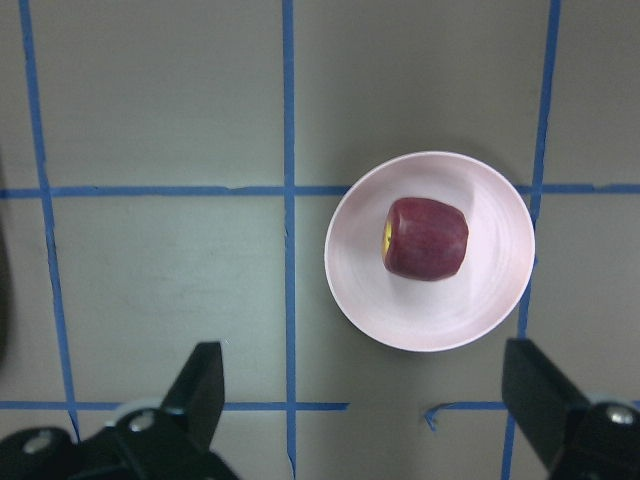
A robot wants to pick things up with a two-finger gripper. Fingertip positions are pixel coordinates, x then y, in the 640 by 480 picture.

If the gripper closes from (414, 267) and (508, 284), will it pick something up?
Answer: No

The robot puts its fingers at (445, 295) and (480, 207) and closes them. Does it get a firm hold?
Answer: No

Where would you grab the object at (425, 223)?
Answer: [[375, 233], [473, 243]]

